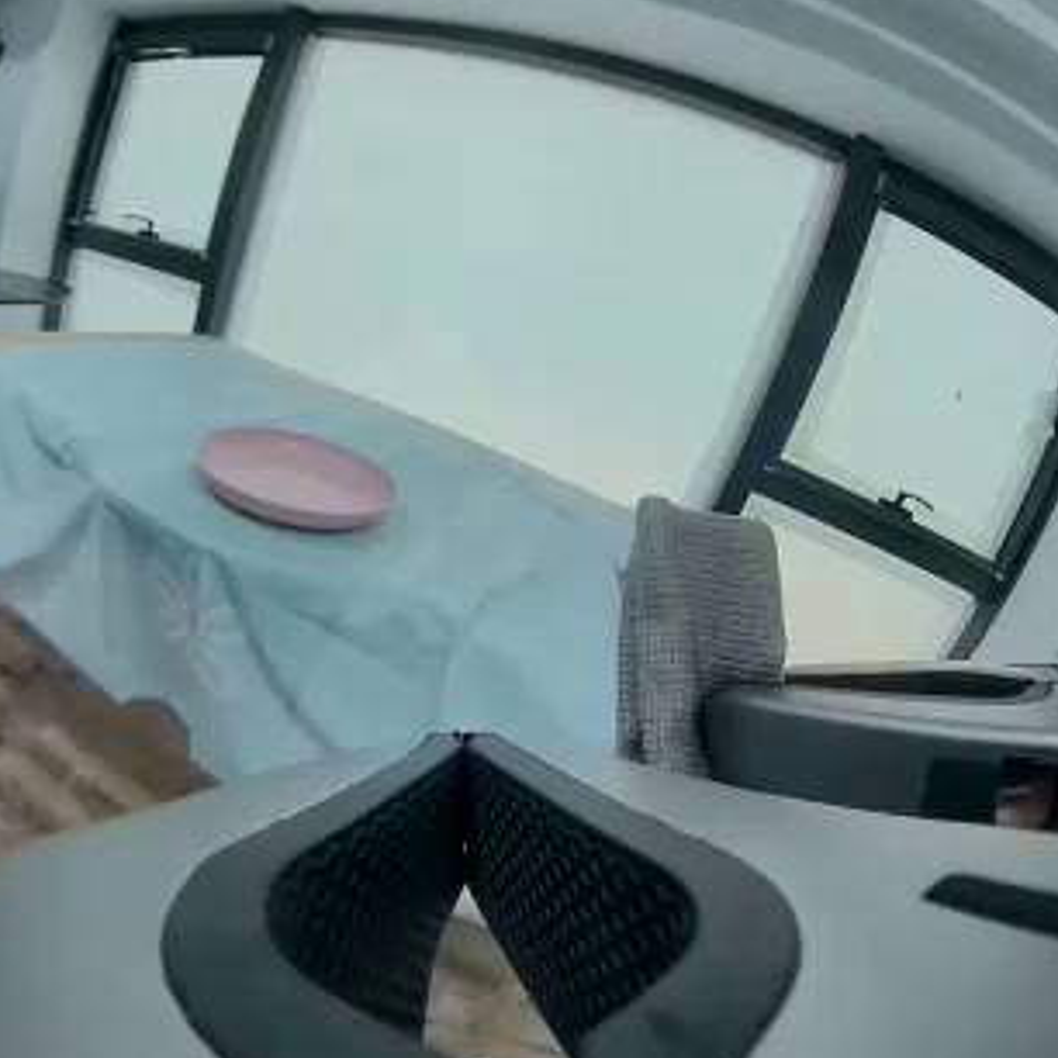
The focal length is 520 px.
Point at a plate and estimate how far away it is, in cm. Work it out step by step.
Location: (295, 482)
Endpoints: (199, 457), (391, 505)
Span in pixels = sqrt((391 - 199)^2 + (505 - 457)^2) = 198 px
Real span ≈ 24.0 cm
Depth = focal length * real span / span in pixels = 520 * 24.0 / 198 = 63.0 cm
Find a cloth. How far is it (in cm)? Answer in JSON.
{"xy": [703, 627], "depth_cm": 13.4}
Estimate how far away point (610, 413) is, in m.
1.367
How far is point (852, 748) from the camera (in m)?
0.095
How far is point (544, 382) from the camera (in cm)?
140.5
